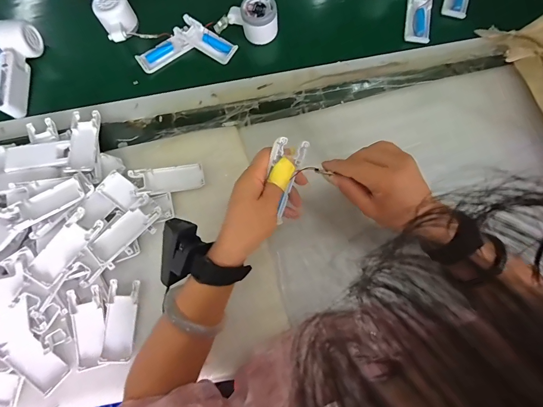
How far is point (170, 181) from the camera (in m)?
0.443
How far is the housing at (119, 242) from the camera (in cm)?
42.6
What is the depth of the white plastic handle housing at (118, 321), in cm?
42.0
